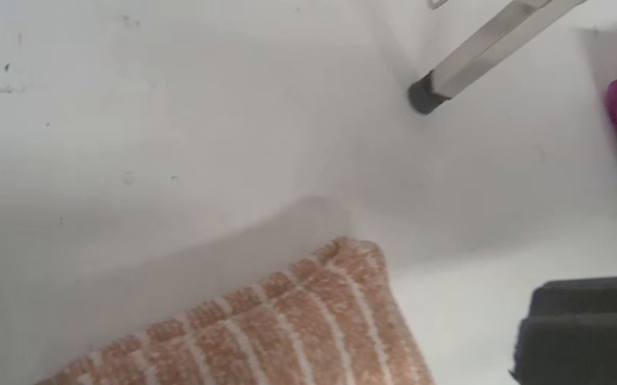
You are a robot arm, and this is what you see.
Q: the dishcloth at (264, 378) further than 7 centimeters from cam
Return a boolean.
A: True
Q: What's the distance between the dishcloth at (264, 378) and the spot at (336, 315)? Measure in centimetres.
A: Around 3.3 centimeters
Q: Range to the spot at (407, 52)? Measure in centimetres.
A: Around 26.5 centimeters
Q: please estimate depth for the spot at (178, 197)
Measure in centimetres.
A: Around 17.8 centimeters
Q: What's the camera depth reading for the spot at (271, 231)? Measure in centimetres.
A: Around 19.6 centimeters
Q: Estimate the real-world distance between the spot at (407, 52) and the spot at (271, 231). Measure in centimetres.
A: Around 12.7 centimeters
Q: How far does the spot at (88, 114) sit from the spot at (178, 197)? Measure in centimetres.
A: Around 4.1 centimeters
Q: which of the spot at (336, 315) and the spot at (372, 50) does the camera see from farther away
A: The spot at (372, 50)
